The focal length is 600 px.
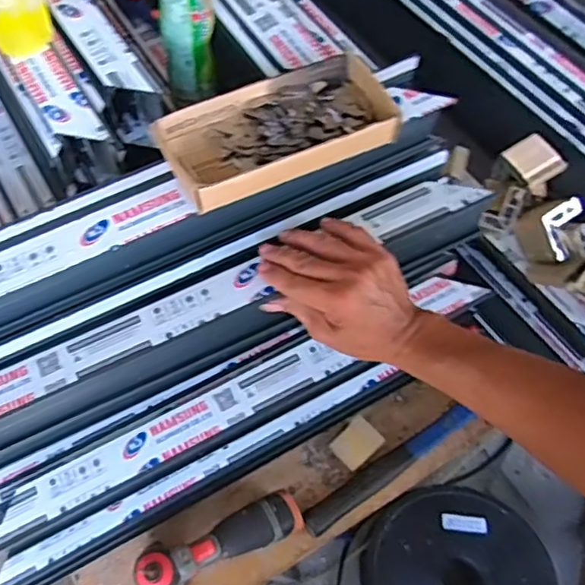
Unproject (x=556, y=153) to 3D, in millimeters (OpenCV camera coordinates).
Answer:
(263, -141, 685)

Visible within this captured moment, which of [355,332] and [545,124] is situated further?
[545,124]

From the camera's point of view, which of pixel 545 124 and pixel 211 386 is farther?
pixel 545 124

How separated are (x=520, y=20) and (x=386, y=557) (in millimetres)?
964

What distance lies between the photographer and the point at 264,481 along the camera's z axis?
746mm

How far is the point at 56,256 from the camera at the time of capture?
48.9cm

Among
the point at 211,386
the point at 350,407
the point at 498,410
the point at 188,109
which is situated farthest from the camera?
the point at 350,407

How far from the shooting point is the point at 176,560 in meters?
0.59

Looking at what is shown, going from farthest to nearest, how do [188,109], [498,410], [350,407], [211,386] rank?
[350,407] > [211,386] > [188,109] > [498,410]

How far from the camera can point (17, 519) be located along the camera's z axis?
0.53m

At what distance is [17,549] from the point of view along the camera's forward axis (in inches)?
22.51

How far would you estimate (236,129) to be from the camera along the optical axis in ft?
1.81

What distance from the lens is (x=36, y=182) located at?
2.118 feet

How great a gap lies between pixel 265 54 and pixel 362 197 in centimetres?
17.5

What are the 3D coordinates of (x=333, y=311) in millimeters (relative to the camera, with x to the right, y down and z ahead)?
(30, 16, 508)

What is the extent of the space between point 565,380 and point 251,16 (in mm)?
454

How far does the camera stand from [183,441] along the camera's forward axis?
582mm

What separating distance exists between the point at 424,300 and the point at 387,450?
0.657 feet

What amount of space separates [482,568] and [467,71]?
3.050ft

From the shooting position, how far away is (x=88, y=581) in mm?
653

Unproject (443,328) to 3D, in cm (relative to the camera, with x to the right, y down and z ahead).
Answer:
(12.0, 3.1, 53.3)

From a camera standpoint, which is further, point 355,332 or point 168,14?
point 168,14

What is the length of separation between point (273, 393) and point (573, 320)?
1.043 ft
